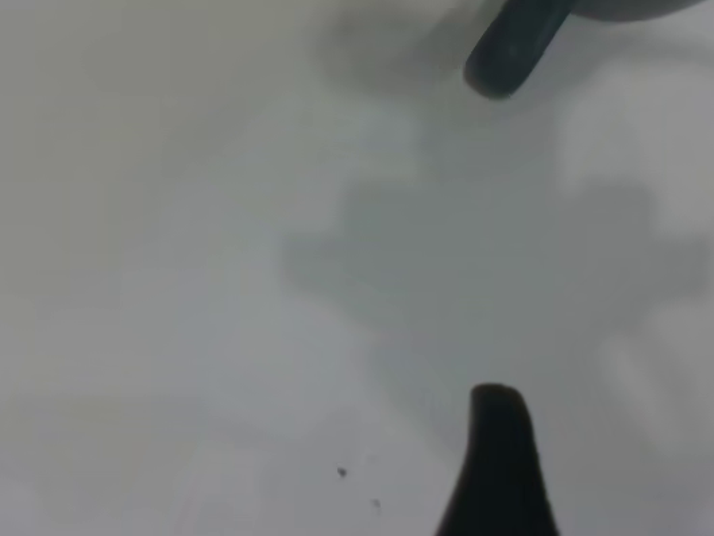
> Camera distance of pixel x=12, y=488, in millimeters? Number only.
384
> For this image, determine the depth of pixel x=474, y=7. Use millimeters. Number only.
297
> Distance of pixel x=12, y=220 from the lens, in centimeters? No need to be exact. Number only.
35
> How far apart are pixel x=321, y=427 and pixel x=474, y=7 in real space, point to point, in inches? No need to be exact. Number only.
7
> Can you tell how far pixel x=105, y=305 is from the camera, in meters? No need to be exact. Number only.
0.35
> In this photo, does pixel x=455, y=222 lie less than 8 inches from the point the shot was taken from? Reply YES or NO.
NO
